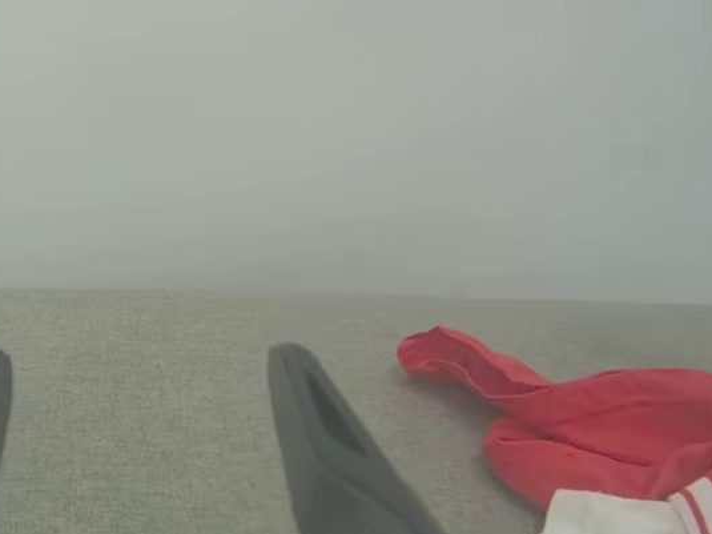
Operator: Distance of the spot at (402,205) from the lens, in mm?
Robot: Roughly 661 mm.
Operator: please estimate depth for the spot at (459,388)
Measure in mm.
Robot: It's 368 mm away.
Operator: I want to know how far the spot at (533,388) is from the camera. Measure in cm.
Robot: I'd say 32.1 cm.
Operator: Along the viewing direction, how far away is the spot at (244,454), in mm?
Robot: I'd say 279 mm.
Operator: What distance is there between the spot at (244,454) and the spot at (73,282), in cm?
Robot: Approximately 37.8 cm.
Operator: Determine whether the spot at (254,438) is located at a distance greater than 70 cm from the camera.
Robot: no
